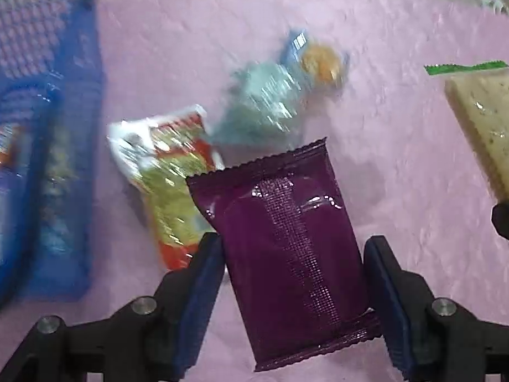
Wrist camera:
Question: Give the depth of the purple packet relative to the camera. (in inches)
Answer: 4.1 inches

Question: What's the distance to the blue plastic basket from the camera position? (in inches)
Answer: 9.0 inches

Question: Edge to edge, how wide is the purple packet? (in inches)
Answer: 1.7 inches

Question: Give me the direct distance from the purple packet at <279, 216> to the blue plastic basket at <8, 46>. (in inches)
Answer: 12.6 inches

